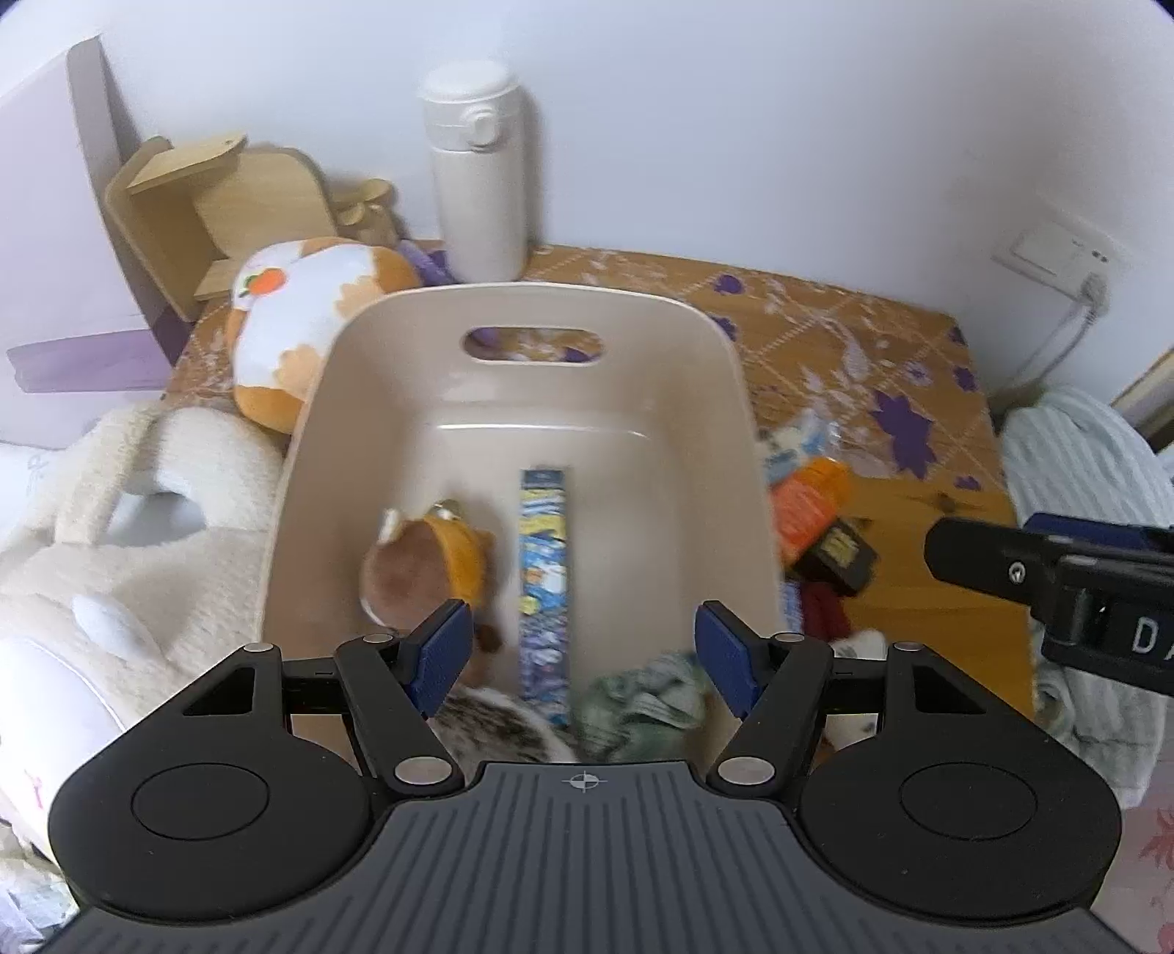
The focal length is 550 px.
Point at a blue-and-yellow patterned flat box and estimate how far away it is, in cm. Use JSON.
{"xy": [545, 558], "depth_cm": 30.7}
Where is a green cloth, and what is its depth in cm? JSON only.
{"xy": [646, 701], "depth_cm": 25.4}
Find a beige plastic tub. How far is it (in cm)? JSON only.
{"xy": [367, 412], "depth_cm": 29.0}
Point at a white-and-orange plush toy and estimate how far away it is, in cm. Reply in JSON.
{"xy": [294, 323], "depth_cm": 27.0}
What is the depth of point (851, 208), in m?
0.374
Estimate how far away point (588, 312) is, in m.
0.281
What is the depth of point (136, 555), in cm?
20.2
